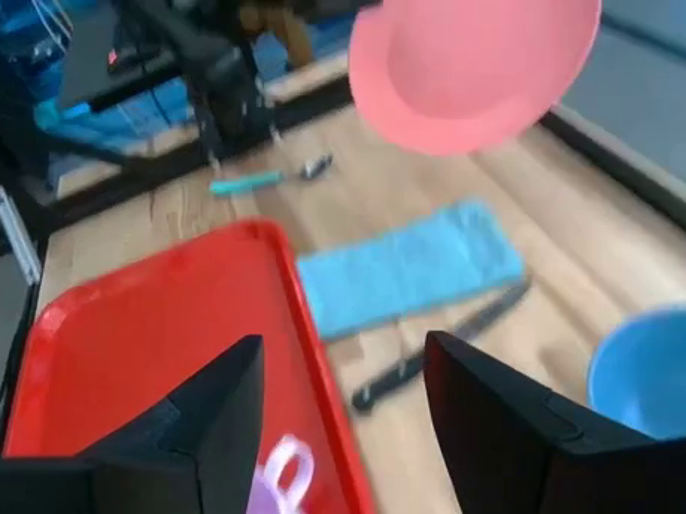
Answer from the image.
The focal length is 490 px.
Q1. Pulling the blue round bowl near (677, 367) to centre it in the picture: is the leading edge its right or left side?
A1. left

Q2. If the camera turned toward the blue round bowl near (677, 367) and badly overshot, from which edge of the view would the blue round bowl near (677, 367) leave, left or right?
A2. left

